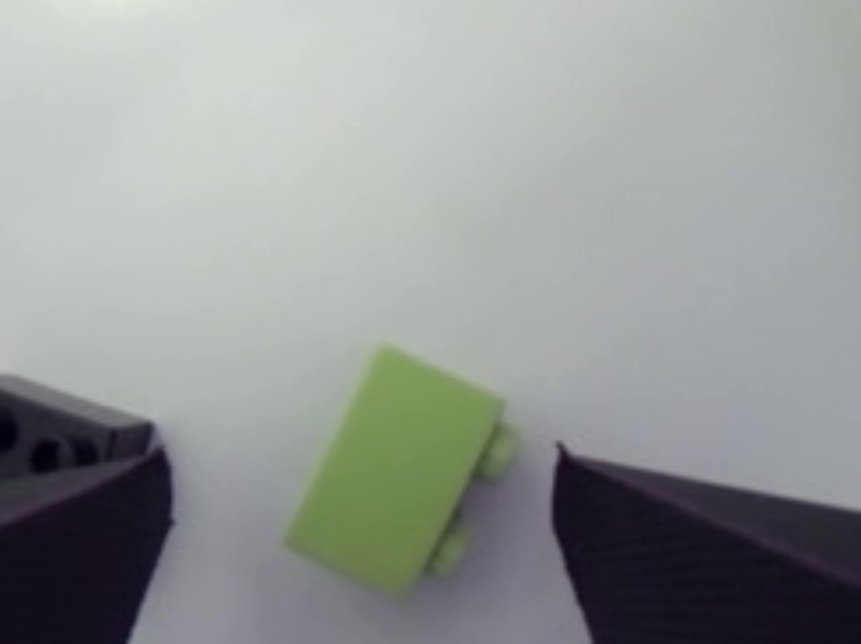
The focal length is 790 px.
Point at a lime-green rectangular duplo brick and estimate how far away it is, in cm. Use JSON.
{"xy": [400, 467], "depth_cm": 10.4}
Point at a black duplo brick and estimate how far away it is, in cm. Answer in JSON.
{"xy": [43, 432], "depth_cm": 12.1}
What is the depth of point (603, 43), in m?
0.14
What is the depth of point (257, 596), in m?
0.13
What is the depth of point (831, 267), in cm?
13.2
